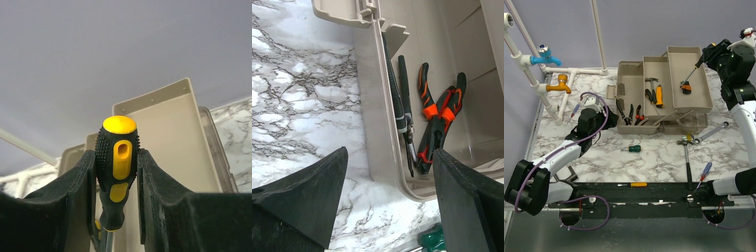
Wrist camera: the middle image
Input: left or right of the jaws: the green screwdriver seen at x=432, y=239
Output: right
